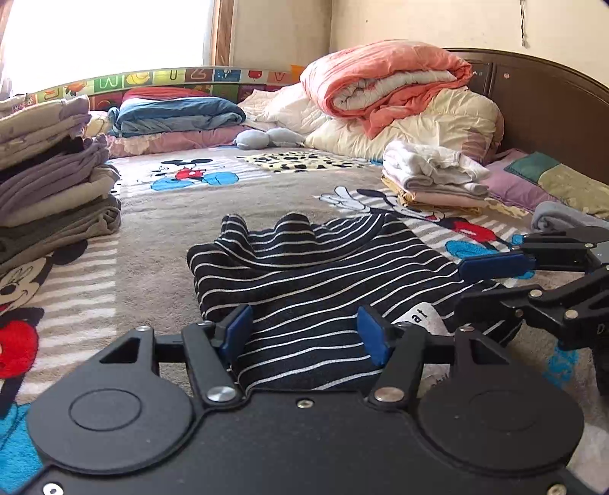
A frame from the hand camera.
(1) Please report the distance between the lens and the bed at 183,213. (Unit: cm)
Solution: approximately 36.9 cm
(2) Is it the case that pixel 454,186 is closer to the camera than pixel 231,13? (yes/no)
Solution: yes
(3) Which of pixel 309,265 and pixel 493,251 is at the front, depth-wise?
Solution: pixel 309,265
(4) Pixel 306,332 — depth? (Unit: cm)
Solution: approximately 14.5 cm
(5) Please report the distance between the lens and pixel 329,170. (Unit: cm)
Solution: approximately 67.0 cm
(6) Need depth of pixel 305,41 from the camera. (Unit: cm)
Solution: approximately 156.2 cm
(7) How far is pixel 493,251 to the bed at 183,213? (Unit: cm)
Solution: approximately 43.3 cm
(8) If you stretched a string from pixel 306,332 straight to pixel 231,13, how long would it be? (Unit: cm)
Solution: approximately 185.2 cm
